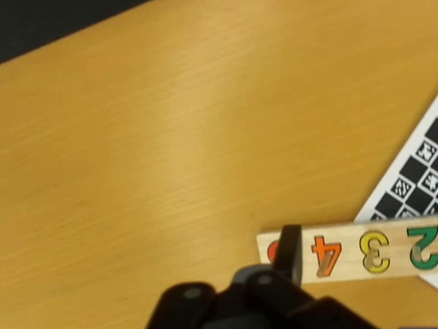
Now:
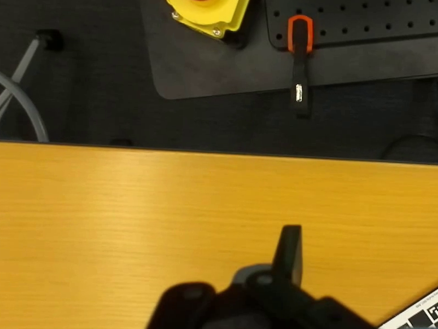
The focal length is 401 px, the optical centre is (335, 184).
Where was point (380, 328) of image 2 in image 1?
[399, 155]
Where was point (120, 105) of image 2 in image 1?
hidden
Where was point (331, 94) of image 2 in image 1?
hidden
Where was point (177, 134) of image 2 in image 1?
hidden
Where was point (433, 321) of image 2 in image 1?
out of view
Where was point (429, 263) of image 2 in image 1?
[425, 58]
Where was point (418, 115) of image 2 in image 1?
hidden
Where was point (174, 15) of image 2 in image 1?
out of view
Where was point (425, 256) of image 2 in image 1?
[417, 51]
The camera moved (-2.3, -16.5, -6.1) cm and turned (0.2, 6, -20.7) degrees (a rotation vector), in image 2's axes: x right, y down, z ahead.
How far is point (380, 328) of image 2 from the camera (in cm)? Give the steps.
Same point in image 1: (399, 155)
Lens distortion: small
Corrected for the turn = (399, 155) rotated by (-0.2, -6, 20.7) degrees = (363, 173)
Parallax in y = 173 - 328 = -155 px
Pixels from centre = 173 - 184 = -11 px
Depth = (focal length × move down - pixels from centre × move ahead) / parallax = (401 × (-16.5) - (-11) × (-6.1)) / (-155) = (-6616.5 - 67.1) / (-155) = -6683.6 / (-155) = 43.1 cm
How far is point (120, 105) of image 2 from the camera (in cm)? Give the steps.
Same point in image 1: hidden, so can't triangulate
Depth by eye ≈ 137.7 cm
